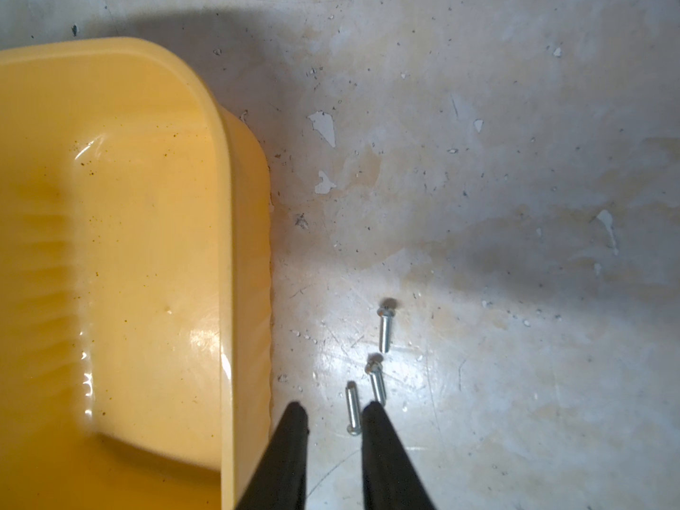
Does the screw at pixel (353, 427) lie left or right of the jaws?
Right

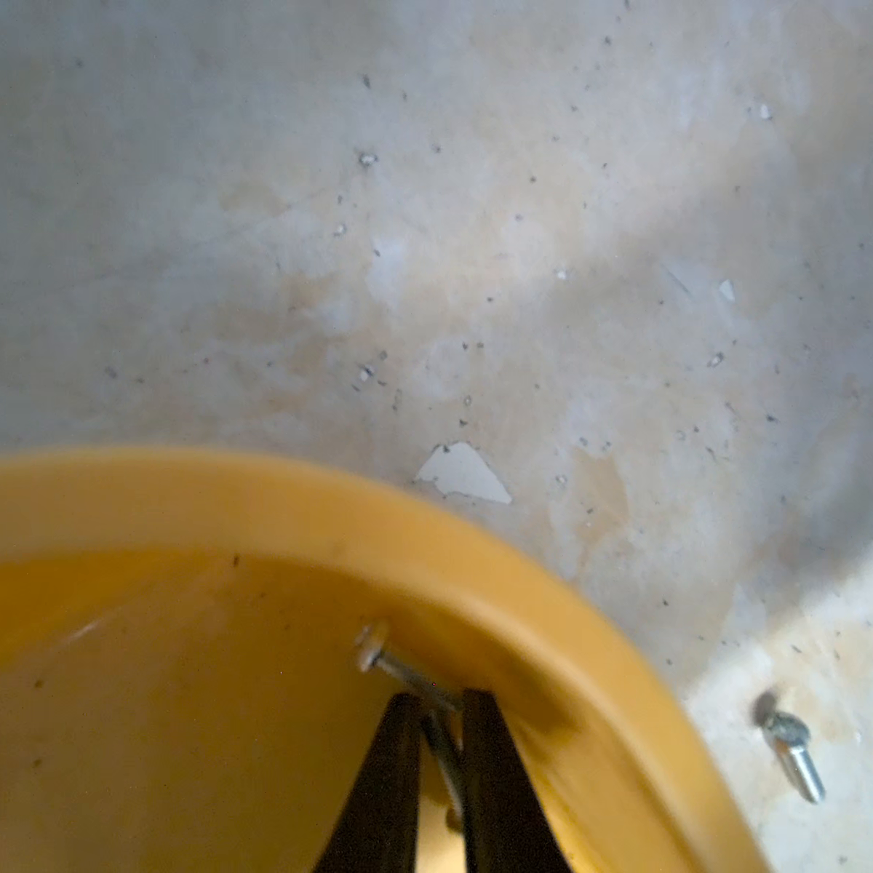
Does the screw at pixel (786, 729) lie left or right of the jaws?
Right

